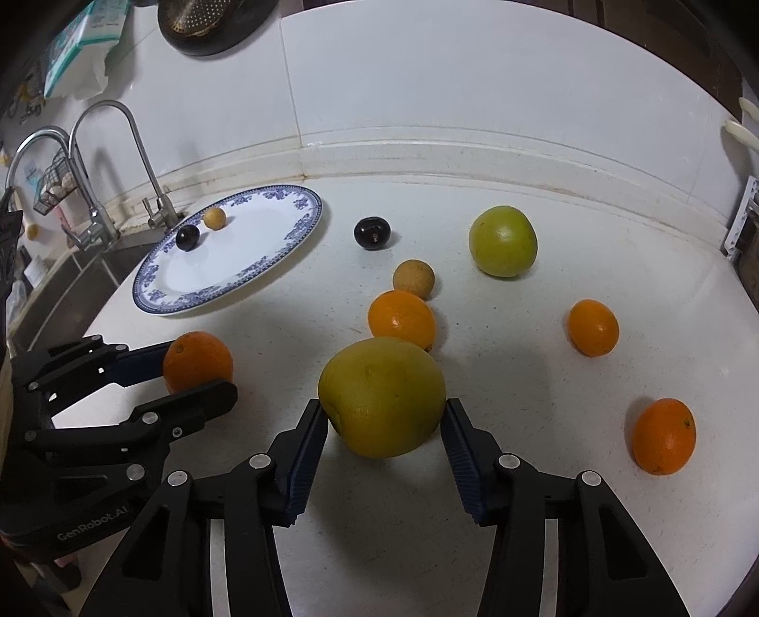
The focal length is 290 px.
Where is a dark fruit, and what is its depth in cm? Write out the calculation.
Location: (373, 232)
Edges: (354, 233), (390, 233)
Size in the image = 390 - 354 = 36 px
Actual size ≈ 2.8 cm
Depth = focal length * actual size / size in the image = 290 * 2.8 / 36 = 22.6 cm
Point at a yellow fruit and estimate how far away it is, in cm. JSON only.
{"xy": [380, 390], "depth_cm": 9.7}
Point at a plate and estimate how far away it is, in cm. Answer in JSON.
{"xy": [267, 219], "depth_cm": 28.3}
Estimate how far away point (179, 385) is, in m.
0.12
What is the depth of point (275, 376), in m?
0.16
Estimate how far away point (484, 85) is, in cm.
23.6
